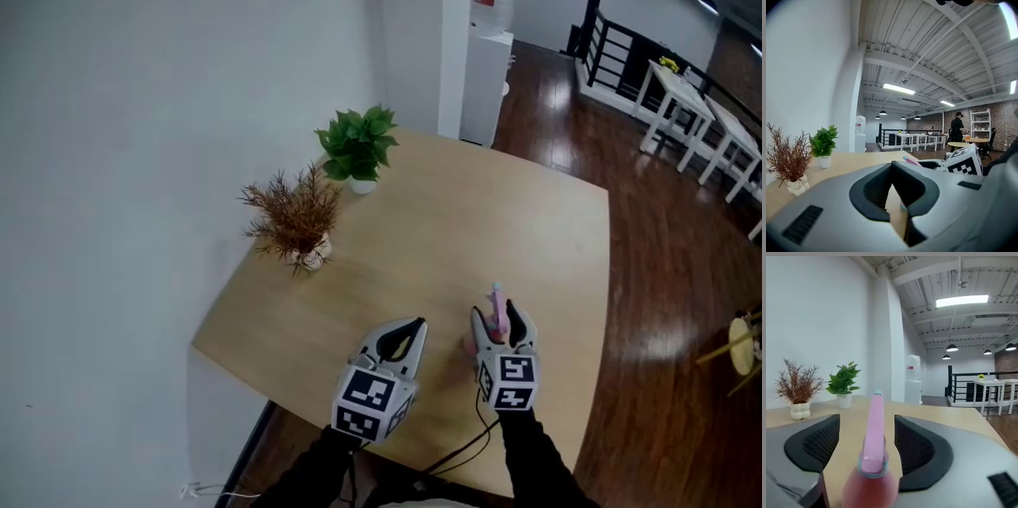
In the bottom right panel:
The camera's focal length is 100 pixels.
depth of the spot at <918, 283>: 61.1 inches
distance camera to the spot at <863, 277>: 34.6 inches
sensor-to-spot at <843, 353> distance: 31.7 inches
